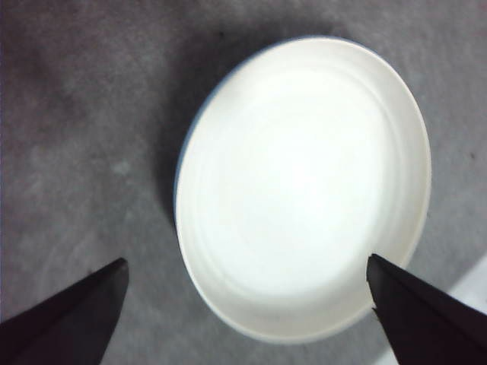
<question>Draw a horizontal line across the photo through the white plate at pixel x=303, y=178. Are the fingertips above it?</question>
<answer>no</answer>
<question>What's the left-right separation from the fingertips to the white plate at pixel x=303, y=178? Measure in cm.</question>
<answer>3.9 to the right</answer>
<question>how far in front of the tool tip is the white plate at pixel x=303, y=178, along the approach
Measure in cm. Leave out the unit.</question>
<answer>13.6</answer>
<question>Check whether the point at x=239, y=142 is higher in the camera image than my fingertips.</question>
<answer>yes</answer>
